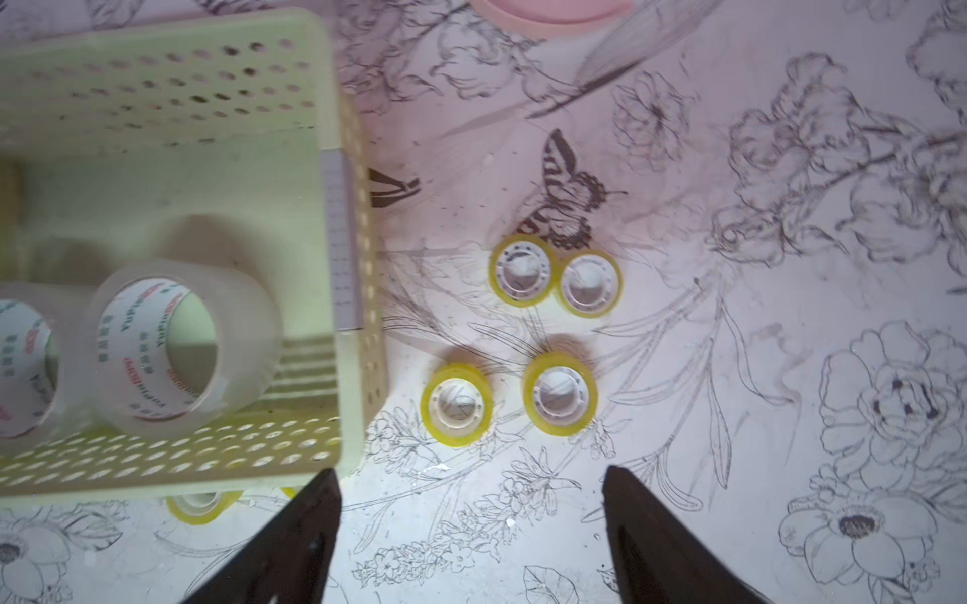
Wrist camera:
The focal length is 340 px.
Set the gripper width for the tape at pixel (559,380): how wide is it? 1.9 in
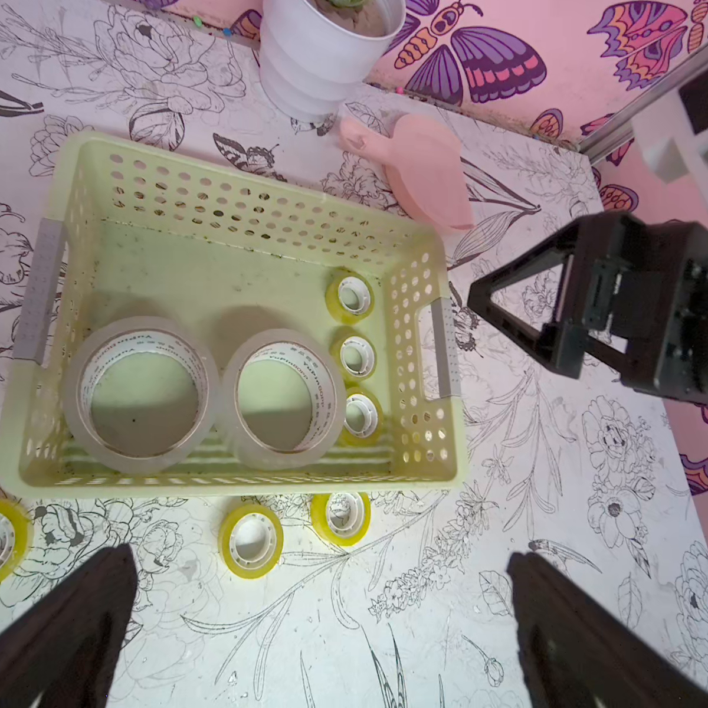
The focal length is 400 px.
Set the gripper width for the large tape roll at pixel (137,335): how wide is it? 3.8 in
